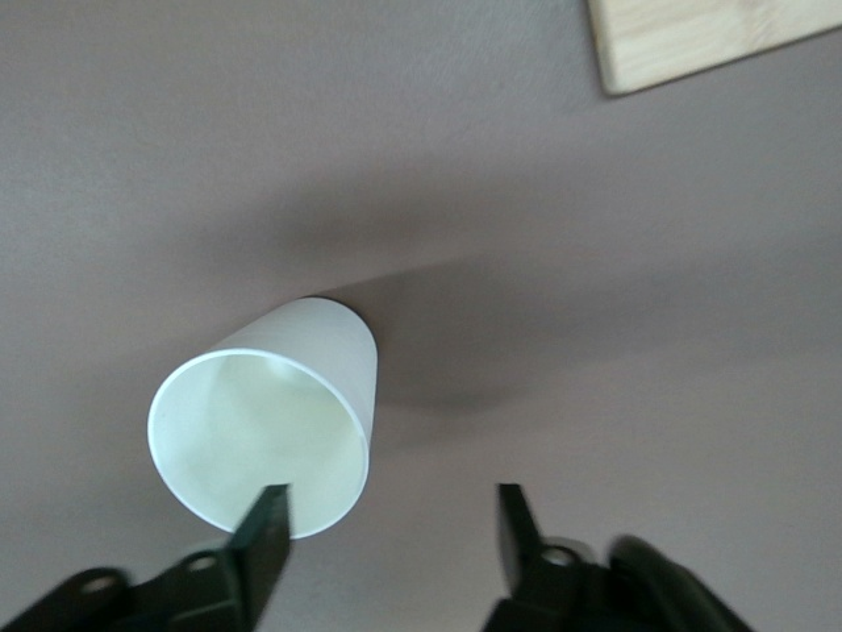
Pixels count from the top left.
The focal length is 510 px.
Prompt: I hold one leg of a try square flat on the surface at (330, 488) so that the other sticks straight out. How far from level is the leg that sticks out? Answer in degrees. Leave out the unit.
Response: 13

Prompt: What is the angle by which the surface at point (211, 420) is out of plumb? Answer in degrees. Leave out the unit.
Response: 11

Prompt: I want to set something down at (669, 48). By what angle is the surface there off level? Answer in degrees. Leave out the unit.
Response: 1

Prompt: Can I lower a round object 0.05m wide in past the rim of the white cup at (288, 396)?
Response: Yes

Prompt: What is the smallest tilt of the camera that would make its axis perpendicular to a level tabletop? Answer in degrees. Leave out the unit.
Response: 21

